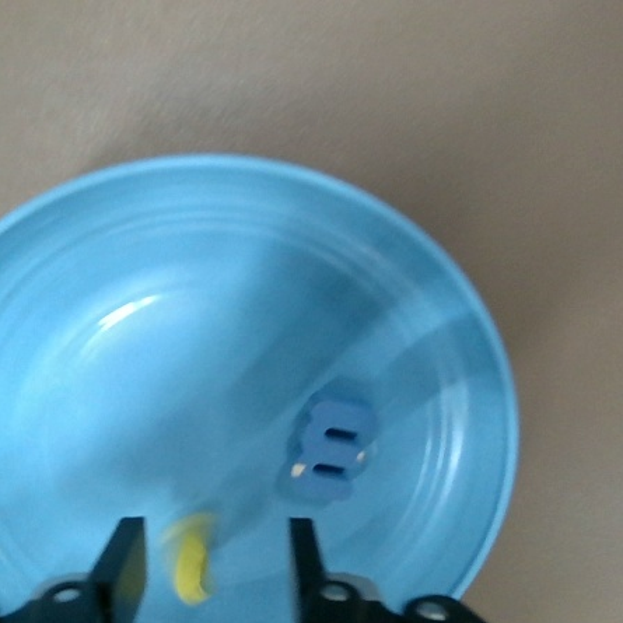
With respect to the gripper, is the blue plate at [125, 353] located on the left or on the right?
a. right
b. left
b.

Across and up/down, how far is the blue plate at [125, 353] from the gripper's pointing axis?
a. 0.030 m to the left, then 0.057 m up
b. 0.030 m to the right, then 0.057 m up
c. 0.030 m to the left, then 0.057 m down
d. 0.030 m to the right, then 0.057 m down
a.

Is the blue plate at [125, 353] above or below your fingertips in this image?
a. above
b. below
a.

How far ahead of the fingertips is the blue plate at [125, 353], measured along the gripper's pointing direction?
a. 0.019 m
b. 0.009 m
a.

